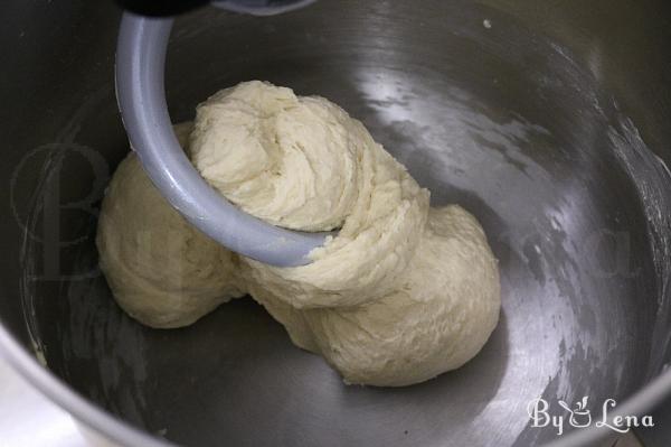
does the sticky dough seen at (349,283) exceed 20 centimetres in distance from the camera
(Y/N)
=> Y
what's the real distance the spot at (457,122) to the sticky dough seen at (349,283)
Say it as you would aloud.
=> Eleven centimetres
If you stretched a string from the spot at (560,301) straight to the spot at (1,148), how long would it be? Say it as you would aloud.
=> Twenty-three centimetres
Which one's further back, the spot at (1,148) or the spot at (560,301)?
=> The spot at (560,301)
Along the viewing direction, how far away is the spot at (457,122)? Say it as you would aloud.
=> Forty-nine centimetres
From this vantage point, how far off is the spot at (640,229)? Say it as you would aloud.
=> Forty-three centimetres
